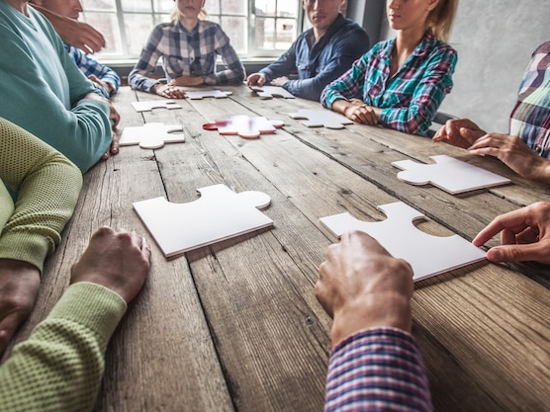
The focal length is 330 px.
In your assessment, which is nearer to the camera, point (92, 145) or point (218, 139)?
point (92, 145)

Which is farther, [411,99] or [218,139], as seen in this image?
[411,99]

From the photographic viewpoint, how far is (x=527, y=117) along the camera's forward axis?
1355 millimetres

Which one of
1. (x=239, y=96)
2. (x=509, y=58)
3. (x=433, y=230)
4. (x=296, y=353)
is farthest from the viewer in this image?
(x=509, y=58)

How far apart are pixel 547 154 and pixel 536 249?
92 centimetres

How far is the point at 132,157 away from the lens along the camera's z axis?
109cm

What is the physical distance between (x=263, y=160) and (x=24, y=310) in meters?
0.76

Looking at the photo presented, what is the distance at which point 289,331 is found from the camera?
46 cm

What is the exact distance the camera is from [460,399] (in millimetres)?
381

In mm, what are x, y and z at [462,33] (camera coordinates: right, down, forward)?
(1618, -1495, 2837)

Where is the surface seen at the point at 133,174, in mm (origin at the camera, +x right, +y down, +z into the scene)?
(-416, -93, 960)

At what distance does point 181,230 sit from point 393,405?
482 mm

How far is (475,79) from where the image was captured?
2.79 metres

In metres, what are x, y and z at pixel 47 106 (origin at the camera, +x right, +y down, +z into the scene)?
(-0.60, -0.26, 0.86)

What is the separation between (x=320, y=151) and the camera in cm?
120

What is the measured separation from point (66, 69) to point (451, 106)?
3.06m

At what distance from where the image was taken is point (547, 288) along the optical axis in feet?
1.81

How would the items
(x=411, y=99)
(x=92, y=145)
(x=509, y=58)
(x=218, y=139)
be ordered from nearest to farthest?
1. (x=92, y=145)
2. (x=218, y=139)
3. (x=411, y=99)
4. (x=509, y=58)

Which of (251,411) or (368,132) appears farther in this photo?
(368,132)

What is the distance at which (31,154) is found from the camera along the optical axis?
2.41ft

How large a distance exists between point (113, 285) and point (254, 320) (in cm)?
22

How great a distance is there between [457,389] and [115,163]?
40.8 inches

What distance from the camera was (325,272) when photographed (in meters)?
0.53
